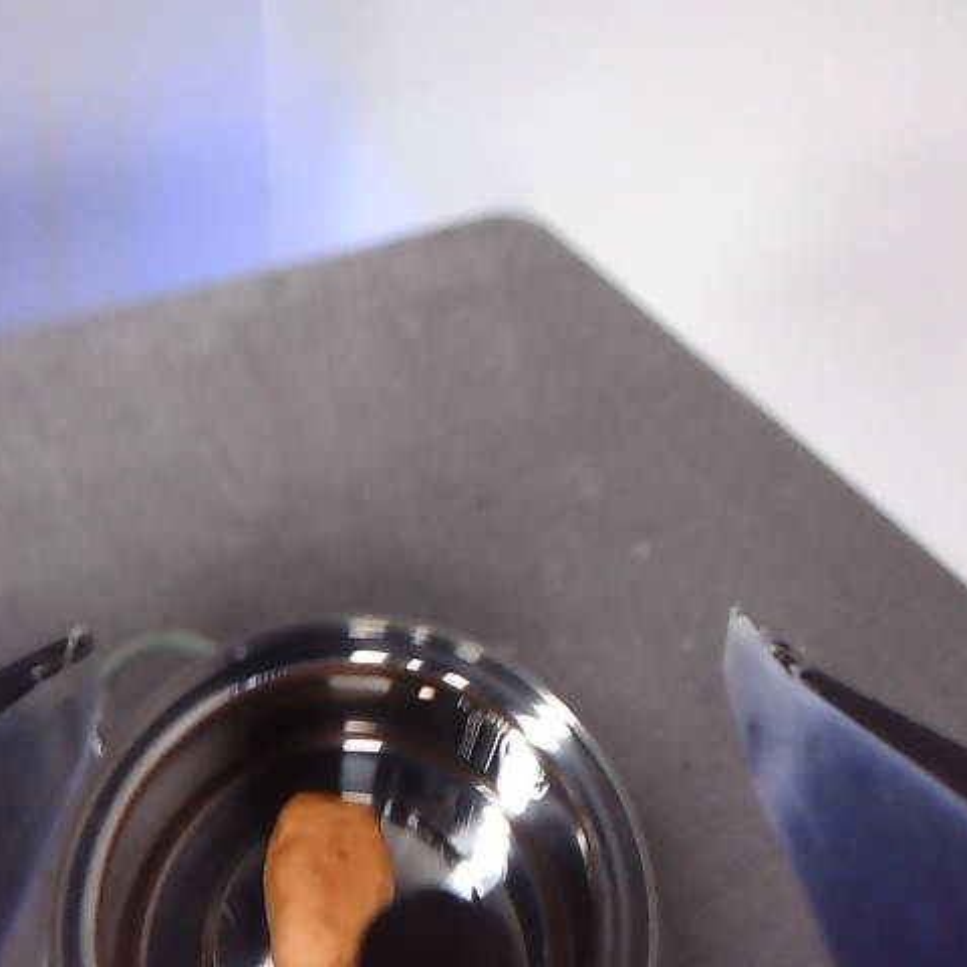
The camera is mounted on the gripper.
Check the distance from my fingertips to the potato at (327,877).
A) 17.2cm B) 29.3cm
B)

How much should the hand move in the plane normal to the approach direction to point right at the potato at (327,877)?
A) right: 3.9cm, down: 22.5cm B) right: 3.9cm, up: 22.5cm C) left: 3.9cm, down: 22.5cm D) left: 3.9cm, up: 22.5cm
C)

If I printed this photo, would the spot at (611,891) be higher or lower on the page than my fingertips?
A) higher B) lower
B)

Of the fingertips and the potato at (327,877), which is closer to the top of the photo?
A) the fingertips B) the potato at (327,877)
A)

